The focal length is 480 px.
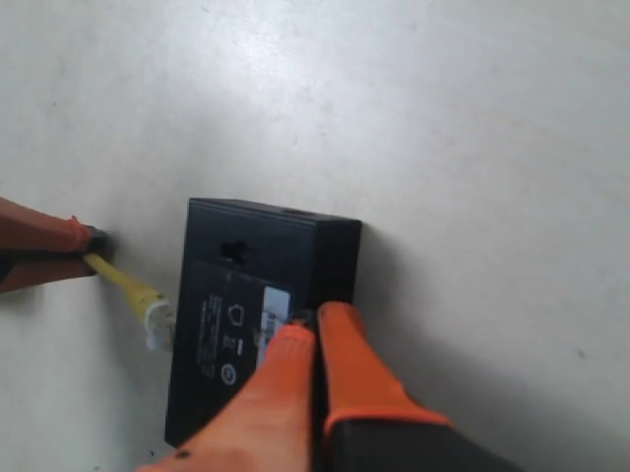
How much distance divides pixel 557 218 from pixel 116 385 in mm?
195

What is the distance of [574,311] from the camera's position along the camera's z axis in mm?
116

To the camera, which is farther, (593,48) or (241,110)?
(241,110)

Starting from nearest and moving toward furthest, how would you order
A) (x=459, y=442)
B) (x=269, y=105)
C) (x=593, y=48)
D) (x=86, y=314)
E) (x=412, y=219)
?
(x=459, y=442) < (x=593, y=48) < (x=412, y=219) < (x=269, y=105) < (x=86, y=314)

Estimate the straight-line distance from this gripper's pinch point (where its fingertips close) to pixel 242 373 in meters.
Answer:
0.031

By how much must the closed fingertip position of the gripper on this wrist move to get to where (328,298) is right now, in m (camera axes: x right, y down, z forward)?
(0.002, -0.010, 0.015)

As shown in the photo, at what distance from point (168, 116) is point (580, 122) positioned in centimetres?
15.5

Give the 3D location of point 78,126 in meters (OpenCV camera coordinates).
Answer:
(-0.119, -0.045, 0.246)

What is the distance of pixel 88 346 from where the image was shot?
9.21 inches

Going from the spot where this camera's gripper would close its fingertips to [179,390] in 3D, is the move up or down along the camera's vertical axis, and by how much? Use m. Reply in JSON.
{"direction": "down", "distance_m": 0.022}

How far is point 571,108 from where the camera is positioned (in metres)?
0.118

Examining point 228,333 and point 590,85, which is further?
point 228,333

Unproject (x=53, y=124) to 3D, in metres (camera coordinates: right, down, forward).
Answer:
(-0.138, -0.048, 0.260)

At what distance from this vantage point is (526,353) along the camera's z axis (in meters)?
0.122

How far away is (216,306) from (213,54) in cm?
10.2

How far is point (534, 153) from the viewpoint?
0.122 m

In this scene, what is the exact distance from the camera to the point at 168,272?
0.202 m

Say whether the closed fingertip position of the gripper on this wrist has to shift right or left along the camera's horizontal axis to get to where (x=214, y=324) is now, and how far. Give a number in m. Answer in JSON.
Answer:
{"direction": "left", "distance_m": 0.032}

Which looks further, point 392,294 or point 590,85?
point 392,294

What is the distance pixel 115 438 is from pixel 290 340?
0.541ft

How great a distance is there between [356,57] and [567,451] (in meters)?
0.122

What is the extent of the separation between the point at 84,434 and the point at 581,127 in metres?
0.243

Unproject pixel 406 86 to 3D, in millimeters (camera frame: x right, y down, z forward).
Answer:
(27, -38, 143)

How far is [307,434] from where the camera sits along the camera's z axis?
68 millimetres

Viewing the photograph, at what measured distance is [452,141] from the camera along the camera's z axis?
0.135 meters

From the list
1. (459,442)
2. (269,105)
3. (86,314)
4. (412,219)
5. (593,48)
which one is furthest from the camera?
(86,314)

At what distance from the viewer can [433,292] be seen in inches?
5.37
